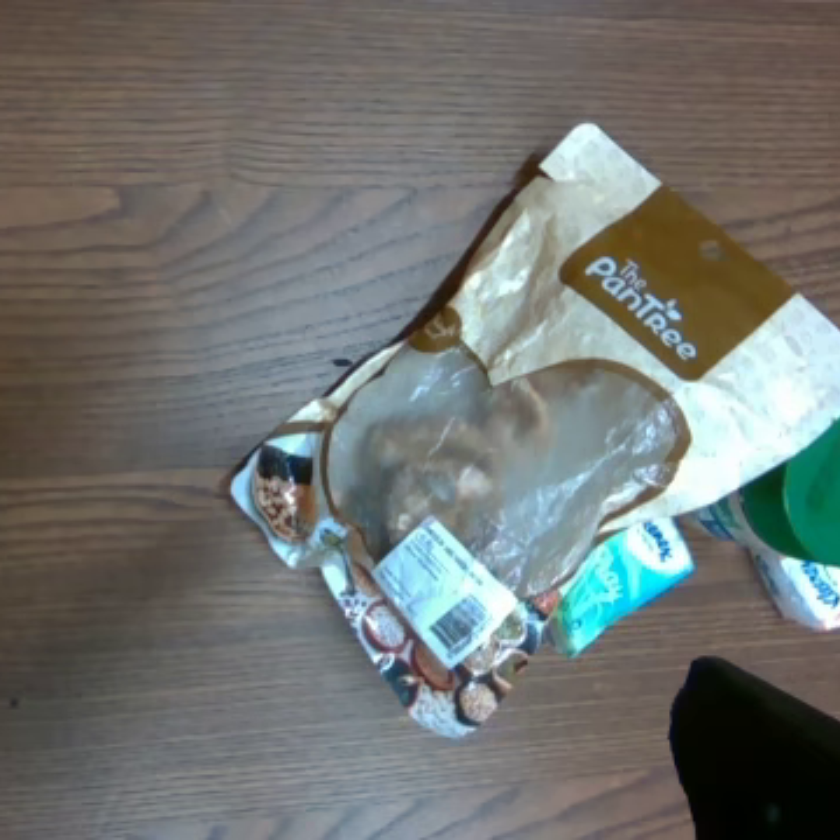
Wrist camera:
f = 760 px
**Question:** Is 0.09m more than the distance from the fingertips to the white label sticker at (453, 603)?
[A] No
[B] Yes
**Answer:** [A]

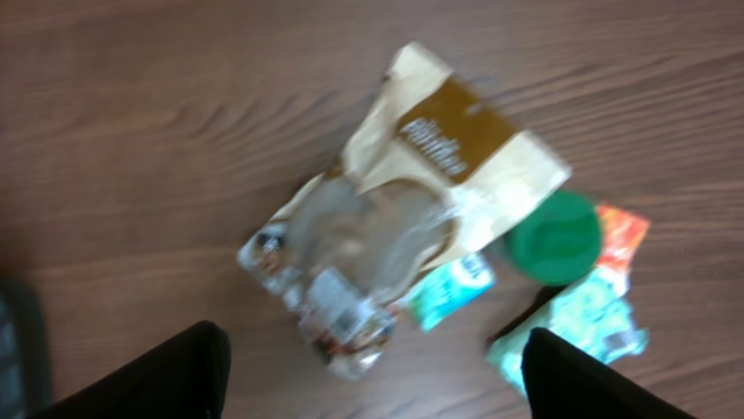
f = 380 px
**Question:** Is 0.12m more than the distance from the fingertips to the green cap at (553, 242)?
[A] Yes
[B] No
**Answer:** [B]

